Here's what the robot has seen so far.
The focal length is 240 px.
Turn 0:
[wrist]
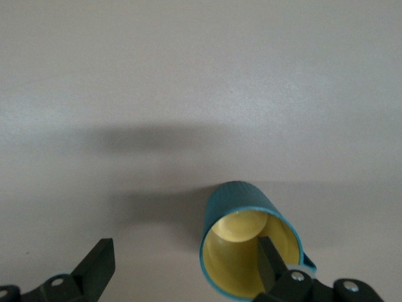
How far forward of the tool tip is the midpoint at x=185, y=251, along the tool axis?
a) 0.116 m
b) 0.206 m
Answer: a) 0.116 m
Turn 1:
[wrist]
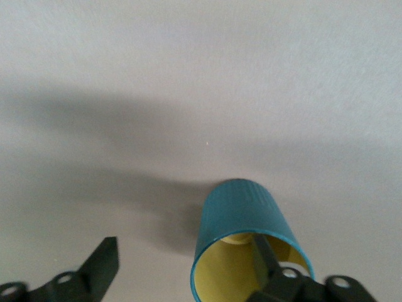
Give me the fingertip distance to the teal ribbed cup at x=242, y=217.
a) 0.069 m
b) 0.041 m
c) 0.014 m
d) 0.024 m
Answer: b) 0.041 m
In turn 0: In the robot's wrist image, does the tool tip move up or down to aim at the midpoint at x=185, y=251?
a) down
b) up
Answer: a) down
